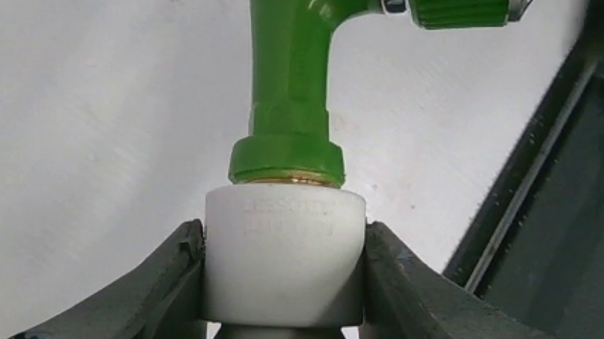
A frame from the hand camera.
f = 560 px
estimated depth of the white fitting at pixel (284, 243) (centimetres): 11.4
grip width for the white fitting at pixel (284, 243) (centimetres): 3.3
